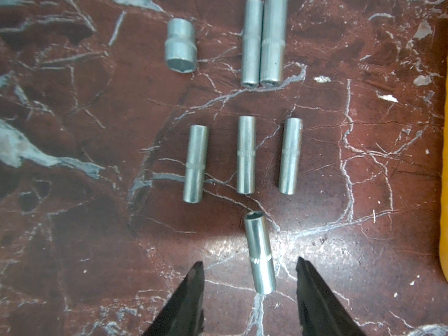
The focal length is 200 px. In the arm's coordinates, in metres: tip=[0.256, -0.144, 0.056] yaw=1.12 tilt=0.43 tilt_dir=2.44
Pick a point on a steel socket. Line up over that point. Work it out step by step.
Steel socket: at (277, 2)
Spot straight below the gripper: (245, 237)
Error right in the picture ≈ 0.019 m
Error up in the picture ≈ 0.133 m
Picture right, in the arm's axes = (cos(yaw), sin(yaw)) = (cos(1.12), sin(1.12)) = (0.436, 0.900)
Picture up, in the arm's axes = (-sin(yaw), cos(yaw)) = (-0.900, 0.436)
Move = error right × picture right + error up × picture up = 0.019 × (0.436, 0.900) + 0.133 × (-0.900, 0.436) = (-0.111, 0.075) m
Target = tip + move = (0.256, -0.144) + (-0.111, 0.075) = (0.145, -0.069) m
Distance to move = √((-0.111)² + 0.075²) = 0.134 m
Lined up before the move (within 0.02 m)? 0.134 ≥ 0.02, so no
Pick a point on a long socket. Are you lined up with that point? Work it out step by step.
Long socket: at (255, 219)
Spot straight below the gripper: (245, 237)
Error right in the picture ≈ 0.006 m
Error up in the picture ≈ 0.011 m
Picture right, in the arm's axes = (cos(yaw), sin(yaw)) = (cos(1.12), sin(1.12)) = (0.436, 0.900)
Picture up, in the arm's axes = (-sin(yaw), cos(yaw)) = (-0.900, 0.436)
Move = error right × picture right + error up × picture up = 0.006 × (0.436, 0.900) + 0.011 × (-0.900, 0.436) = (-0.007, 0.010) m
Target = tip + move = (0.256, -0.144) + (-0.007, 0.010) = (0.249, -0.134) m
Distance to move = √((-0.007)² + 0.010²) = 0.012 m
Lined up (within 0.02 m)? 0.012 < 0.02, so yes
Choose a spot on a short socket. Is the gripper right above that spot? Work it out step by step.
Short socket: at (181, 39)
Spot straight below the gripper: (245, 237)
Error right in the picture ≈ -0.037 m
Error up in the picture ≈ 0.110 m
Picture right, in the arm's axes = (cos(yaw), sin(yaw)) = (cos(1.12), sin(1.12)) = (0.436, 0.900)
Picture up, in the arm's axes = (-sin(yaw), cos(yaw)) = (-0.900, 0.436)
Move = error right × picture right + error up × picture up = -0.037 × (0.436, 0.900) + 0.110 × (-0.900, 0.436) = (-0.115, 0.015) m
Target = tip + move = (0.256, -0.144) + (-0.115, 0.015) = (0.141, -0.129) m
Distance to move = √((-0.115)² + 0.015²) = 0.116 m
Lined up (within 0.02 m)? 0.116 ≥ 0.02, so no
